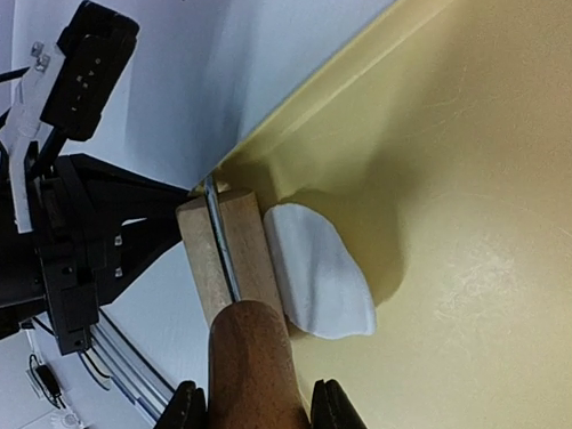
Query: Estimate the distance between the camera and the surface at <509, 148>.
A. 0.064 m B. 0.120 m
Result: B
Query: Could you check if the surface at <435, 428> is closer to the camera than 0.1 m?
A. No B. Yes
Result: A
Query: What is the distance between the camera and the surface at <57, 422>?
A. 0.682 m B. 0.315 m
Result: A
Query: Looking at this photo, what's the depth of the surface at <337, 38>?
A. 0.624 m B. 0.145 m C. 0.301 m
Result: B
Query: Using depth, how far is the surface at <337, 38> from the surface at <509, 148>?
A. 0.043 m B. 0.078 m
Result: B
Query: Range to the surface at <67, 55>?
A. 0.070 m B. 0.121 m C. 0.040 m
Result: B
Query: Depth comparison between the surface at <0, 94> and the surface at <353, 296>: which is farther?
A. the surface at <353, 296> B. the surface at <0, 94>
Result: B
